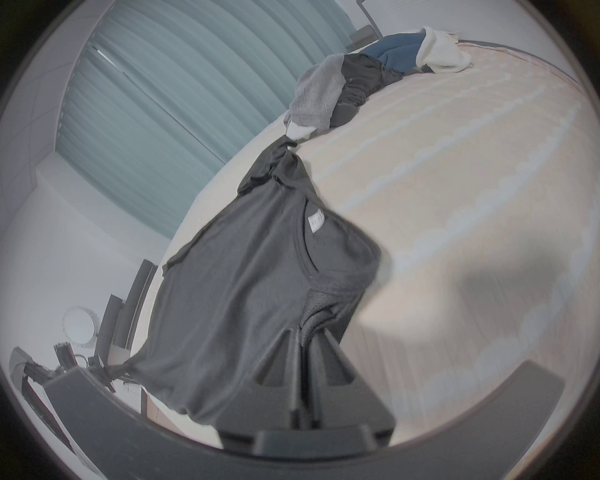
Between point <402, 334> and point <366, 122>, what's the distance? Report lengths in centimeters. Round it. About 29 cm
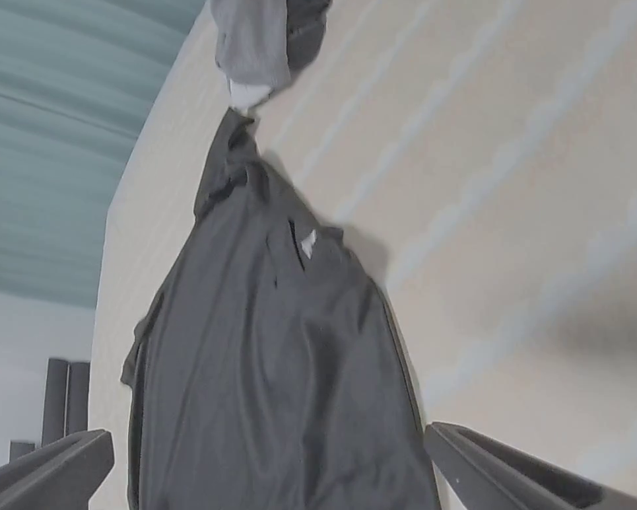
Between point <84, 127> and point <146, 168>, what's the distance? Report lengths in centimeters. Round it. About 88 cm
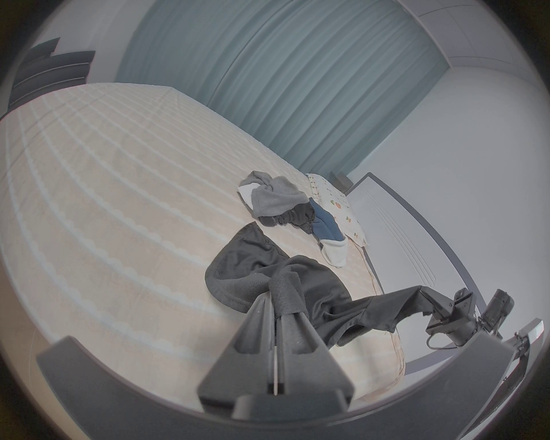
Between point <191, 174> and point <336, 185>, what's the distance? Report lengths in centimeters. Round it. About 149 cm
